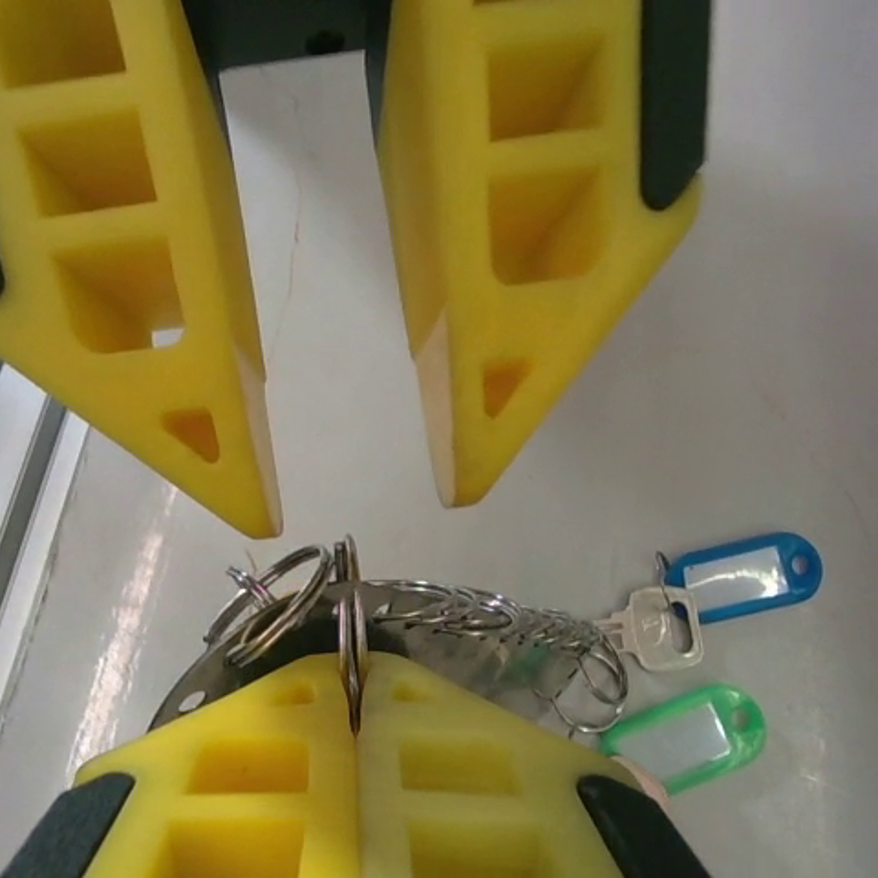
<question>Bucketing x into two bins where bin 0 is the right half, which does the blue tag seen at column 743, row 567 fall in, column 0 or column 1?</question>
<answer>column 0</answer>
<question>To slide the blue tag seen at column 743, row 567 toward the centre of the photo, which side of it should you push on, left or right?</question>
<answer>right</answer>
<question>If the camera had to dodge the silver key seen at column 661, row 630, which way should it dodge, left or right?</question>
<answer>left</answer>
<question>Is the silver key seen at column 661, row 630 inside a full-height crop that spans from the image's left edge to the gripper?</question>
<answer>no</answer>
